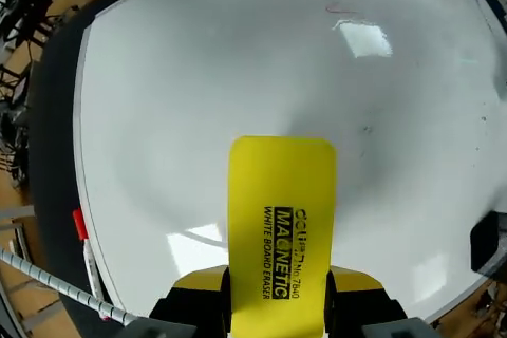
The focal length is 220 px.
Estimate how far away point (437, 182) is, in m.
0.212
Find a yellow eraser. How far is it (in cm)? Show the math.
Position in the image: (280, 177)
Endpoints: (228, 240), (331, 240)
Size in pixels = 331 − 228 = 103 px
Actual size ≈ 4.3 cm
Distance = focal length × actual size ÷ size in pixels = 220 × 4.3 ÷ 103 = 9.2 cm
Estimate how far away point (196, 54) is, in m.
0.209
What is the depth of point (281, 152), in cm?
9.2
